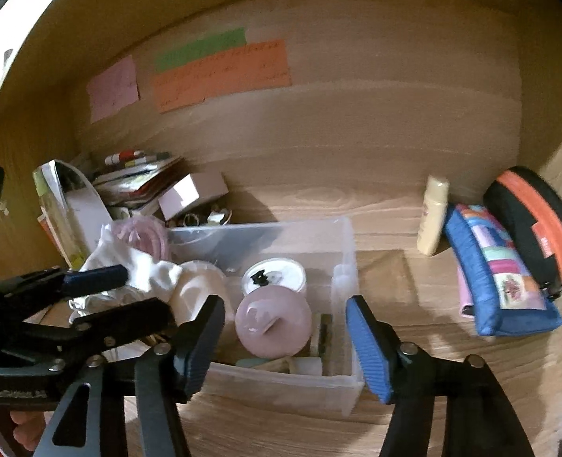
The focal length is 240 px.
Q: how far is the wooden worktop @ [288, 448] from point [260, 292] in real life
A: Approximately 0.129 m.
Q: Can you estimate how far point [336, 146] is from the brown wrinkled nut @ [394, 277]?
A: I can't see the brown wrinkled nut here.
